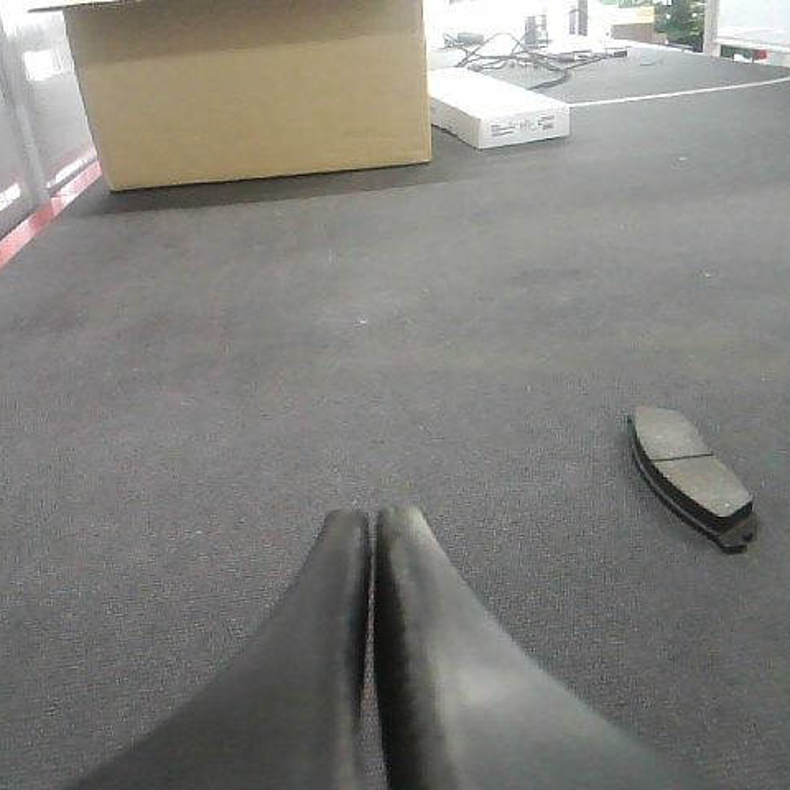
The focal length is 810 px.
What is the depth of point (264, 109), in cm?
109.0
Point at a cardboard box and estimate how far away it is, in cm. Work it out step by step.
Pixel: (199, 89)
Opposite edges: (83, 94), (425, 94)
Span in pixels = 425 - 83 = 342 px
Actual span: about 45.3 cm
Distance = focal length * actual span / span in pixels = 810 * 45.3 / 342 = 107.3 cm
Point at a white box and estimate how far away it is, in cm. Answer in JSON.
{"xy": [484, 111], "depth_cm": 119.8}
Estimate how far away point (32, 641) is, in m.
0.353
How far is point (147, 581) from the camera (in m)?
0.380
